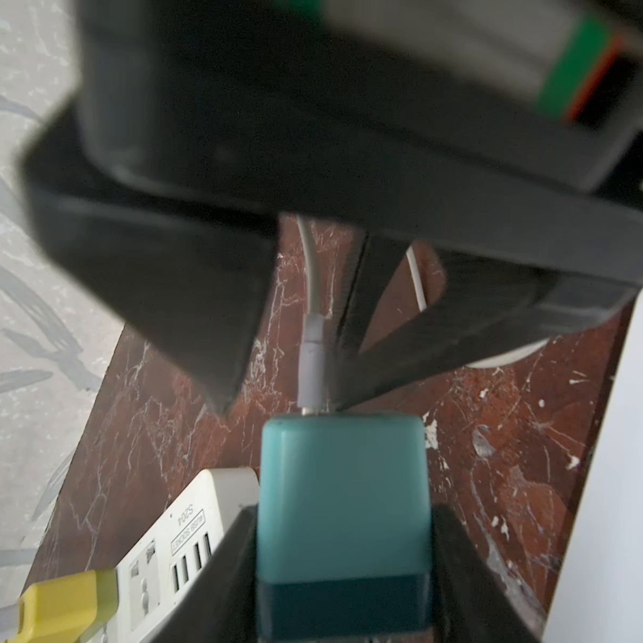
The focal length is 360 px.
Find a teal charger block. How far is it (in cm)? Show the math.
Location: (344, 514)
Opposite edges: (257, 528), (431, 524)
Span in pixels = √((431 - 257)² + (528 - 524)²) = 174 px
True span ≈ 3.8 cm
Distance from the camera = focal length · true span / span in pixels = 360 · 3.8 / 174 = 7.9 cm
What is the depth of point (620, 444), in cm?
11.7
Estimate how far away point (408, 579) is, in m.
0.077
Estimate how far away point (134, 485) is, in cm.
31.0
